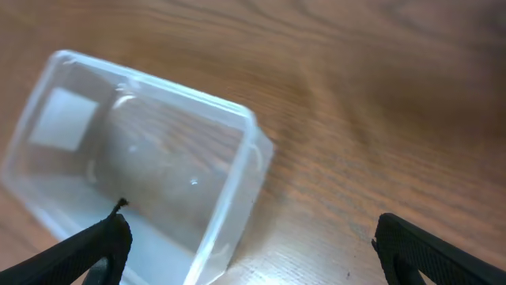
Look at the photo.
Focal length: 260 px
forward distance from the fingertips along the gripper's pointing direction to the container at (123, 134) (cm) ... 28.3
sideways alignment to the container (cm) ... left: 19.4
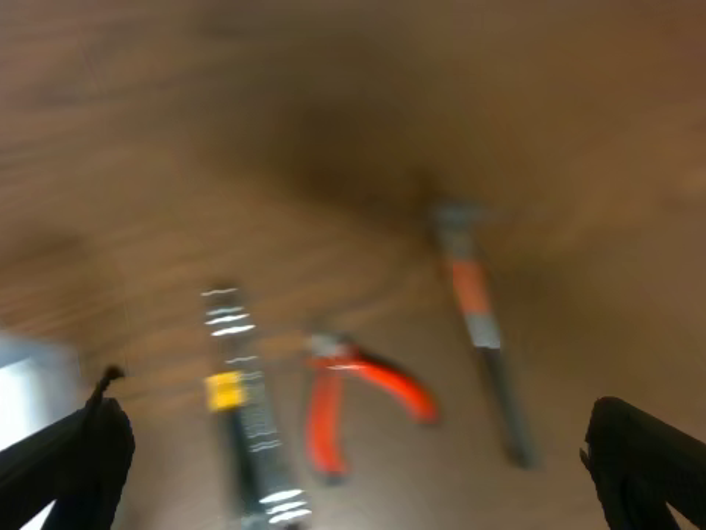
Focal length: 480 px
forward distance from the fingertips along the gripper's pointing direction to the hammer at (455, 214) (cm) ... 26.2
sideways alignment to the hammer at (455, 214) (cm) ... right: 7.2
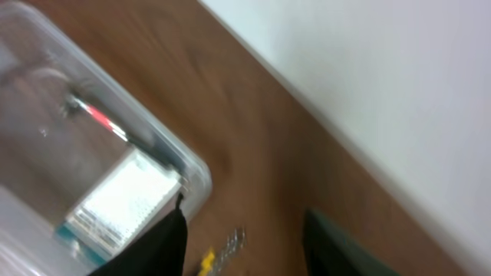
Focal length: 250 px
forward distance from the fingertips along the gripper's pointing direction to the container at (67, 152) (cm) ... 23.3
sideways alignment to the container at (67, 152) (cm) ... left: 24.9
